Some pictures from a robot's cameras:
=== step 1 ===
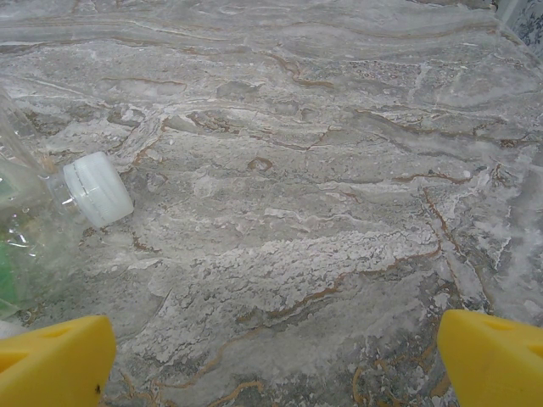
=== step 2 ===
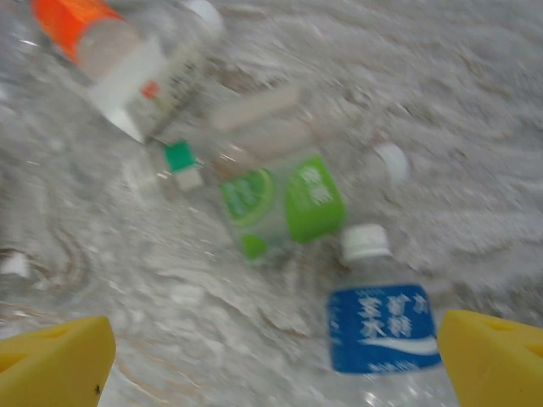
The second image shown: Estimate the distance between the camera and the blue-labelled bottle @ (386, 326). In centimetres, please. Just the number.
18.2

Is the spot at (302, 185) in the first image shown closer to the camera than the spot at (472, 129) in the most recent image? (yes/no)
yes

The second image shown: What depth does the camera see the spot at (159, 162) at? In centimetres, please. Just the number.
23.0

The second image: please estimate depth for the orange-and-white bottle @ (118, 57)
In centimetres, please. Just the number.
26.8

